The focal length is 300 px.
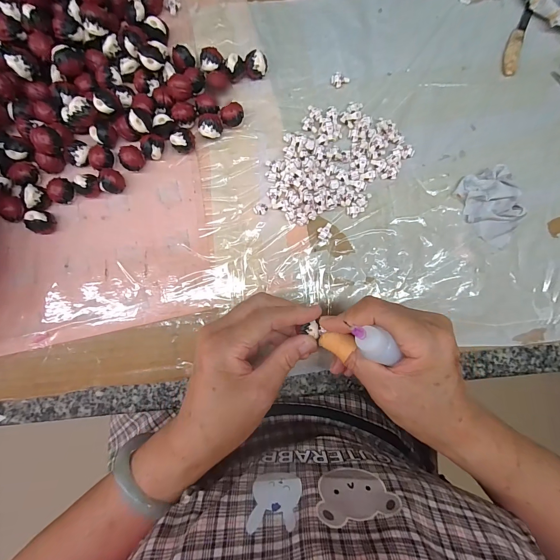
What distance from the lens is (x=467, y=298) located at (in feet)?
0.919

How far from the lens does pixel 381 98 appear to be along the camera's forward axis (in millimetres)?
288

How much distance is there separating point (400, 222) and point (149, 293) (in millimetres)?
234

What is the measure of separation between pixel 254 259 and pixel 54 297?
168 mm

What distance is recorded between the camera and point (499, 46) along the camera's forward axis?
29.9 cm

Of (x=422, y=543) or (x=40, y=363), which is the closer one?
(x=422, y=543)

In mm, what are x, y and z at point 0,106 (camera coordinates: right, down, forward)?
(-225, -140, 245)

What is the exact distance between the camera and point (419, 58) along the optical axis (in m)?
0.295

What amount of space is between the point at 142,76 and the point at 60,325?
0.722 ft

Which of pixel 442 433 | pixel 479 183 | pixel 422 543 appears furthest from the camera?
pixel 479 183

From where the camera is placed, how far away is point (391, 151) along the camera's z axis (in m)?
0.283

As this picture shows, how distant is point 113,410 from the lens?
0.857 ft

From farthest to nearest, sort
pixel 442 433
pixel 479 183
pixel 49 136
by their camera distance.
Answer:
pixel 479 183, pixel 49 136, pixel 442 433

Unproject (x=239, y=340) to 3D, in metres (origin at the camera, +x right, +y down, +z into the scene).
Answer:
(-0.027, 0.040, 0.201)

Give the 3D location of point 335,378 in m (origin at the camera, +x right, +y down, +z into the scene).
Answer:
(0.051, 0.090, 0.277)

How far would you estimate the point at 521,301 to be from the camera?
28.5cm

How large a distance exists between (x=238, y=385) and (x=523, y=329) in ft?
0.883

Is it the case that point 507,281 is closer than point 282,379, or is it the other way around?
point 282,379

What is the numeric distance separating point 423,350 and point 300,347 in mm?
83

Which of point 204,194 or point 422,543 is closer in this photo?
point 422,543

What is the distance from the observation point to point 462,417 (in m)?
0.198

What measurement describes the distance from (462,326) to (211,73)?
1.052ft

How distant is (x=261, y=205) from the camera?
0.874ft
